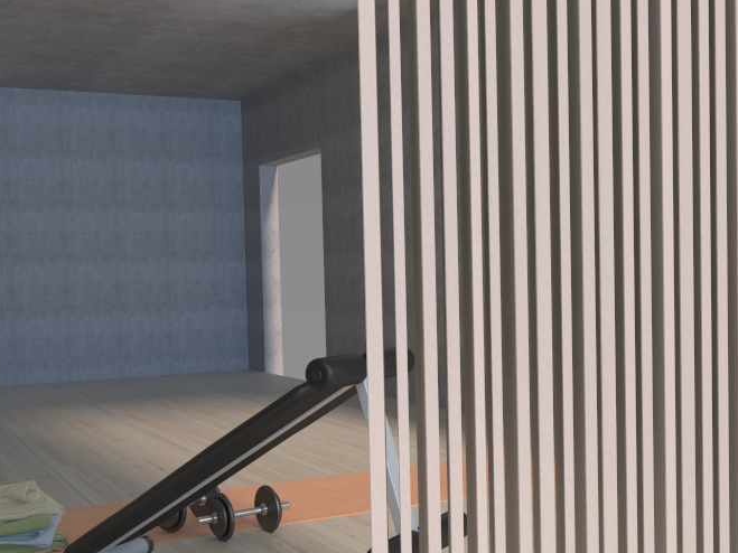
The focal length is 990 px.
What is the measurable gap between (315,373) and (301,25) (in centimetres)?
525

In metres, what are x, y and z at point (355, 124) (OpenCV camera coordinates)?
(-0.11, -1.21, 8.01)

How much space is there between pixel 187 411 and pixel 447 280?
628 cm

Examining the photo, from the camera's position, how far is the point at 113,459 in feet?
17.1

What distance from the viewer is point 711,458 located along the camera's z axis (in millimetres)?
1192

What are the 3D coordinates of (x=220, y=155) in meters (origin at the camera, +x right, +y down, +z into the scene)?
(-1.52, -1.24, 10.15)

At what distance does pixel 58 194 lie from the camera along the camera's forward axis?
9385mm

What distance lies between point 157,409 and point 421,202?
6.51 m

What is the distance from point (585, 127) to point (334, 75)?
739 centimetres

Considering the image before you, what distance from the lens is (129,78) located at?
8.97m

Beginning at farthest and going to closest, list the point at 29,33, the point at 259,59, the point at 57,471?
the point at 259,59, the point at 29,33, the point at 57,471

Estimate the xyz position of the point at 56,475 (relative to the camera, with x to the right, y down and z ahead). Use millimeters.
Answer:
(-1545, 982, 4829)

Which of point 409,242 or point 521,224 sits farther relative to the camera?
point 409,242

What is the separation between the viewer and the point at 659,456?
1.18 meters

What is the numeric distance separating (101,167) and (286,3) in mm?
3613

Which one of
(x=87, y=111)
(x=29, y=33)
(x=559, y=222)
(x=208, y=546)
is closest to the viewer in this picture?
(x=559, y=222)

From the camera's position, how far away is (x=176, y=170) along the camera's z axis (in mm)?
9932

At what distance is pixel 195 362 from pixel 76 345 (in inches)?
47.4

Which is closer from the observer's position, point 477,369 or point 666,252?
point 477,369

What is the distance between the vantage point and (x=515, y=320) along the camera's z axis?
1066 mm

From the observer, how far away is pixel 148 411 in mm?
7120

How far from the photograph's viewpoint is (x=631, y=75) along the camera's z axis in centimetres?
114

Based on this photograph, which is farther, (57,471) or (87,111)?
(87,111)
